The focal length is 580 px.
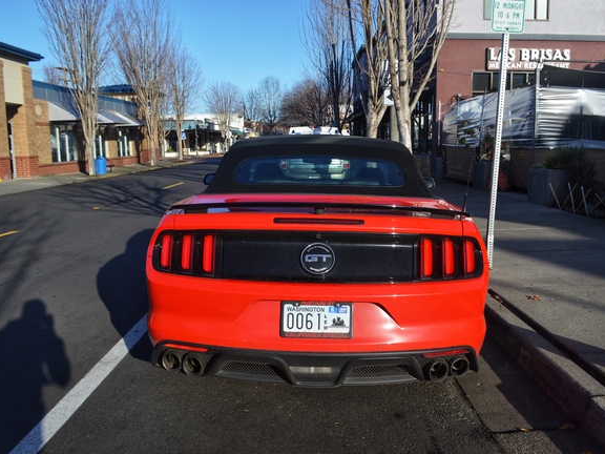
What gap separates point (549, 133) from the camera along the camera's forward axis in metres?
15.2

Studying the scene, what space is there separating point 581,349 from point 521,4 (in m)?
3.79

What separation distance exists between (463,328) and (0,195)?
766 inches

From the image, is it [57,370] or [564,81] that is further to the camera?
[564,81]

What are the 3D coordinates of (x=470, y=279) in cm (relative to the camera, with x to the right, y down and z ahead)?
(99, 31, 338)

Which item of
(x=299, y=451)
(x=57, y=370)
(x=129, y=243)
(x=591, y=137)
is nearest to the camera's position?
(x=299, y=451)

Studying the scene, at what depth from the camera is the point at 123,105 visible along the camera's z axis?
41924 mm

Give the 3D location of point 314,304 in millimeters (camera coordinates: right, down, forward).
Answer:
(68, 431, 3226)

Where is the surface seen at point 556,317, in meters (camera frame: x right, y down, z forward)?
(2.12, 0.76, 4.79)

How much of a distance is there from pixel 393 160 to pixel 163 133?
47.8 m

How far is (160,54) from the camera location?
130 feet

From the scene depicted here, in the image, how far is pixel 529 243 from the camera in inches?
322

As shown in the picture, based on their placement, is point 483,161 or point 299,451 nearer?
point 299,451

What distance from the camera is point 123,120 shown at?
124 feet

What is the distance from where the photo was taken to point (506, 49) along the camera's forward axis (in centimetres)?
612

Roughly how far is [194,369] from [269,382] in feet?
1.55

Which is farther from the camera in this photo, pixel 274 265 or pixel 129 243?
pixel 129 243

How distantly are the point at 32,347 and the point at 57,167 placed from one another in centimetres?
2773

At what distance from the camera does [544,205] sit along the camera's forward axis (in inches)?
472

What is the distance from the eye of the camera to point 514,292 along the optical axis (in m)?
5.59

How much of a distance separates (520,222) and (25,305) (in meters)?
7.86

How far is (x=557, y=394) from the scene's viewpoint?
366 centimetres

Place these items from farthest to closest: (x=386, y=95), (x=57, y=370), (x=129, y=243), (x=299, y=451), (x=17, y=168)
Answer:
1. (x=17, y=168)
2. (x=386, y=95)
3. (x=129, y=243)
4. (x=57, y=370)
5. (x=299, y=451)
